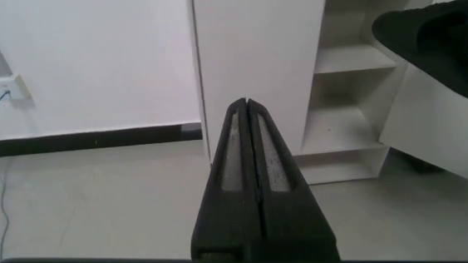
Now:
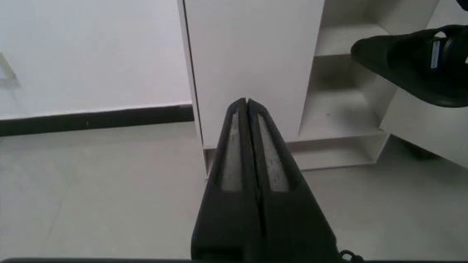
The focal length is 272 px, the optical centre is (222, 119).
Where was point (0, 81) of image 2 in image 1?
[17, 101]
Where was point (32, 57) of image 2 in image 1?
[48, 79]
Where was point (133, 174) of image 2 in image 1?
[141, 190]
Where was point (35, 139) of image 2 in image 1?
[45, 158]
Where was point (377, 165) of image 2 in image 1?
[379, 179]
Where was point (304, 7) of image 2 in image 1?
[303, 28]
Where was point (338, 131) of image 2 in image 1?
[340, 145]
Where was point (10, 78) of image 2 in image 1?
[26, 98]
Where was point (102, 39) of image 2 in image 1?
[115, 61]
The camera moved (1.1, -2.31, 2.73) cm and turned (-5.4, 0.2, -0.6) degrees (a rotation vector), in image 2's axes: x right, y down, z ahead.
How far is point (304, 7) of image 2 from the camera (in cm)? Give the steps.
In image 1: (303, 28)
Lens distortion: small
With the camera's turn undone = (303, 28) rotated by (5.4, -0.2, 0.6) degrees = (306, -1)
Parallax in y = -1 - 7 = -8 px, too small to triangulate
Depth ≈ 39.4 cm
